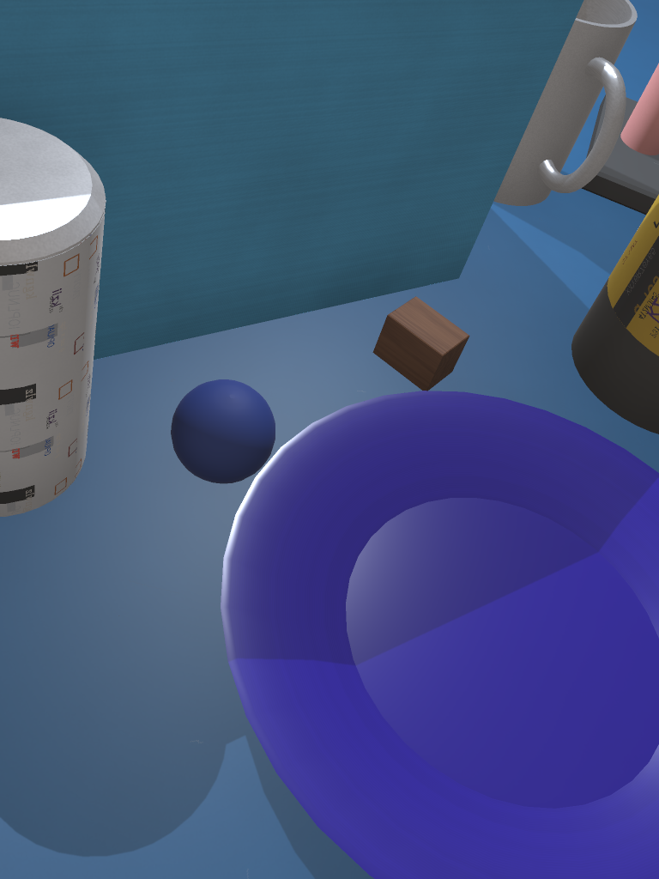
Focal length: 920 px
The estimated depth of the plate at 456,638 from the camera is 34 cm.
The estimated depth of the ball at 223,431 from the camera is 33 cm.
The estimated depth of the spot at 284,542 from the camera is 33 cm.
The estimated depth of the block at 420,343 from the camera is 41 cm.
The estimated depth of the spot at 387,263 from the camera is 44 cm.
The estimated depth of the spot at 184,402 from the camera is 34 cm.
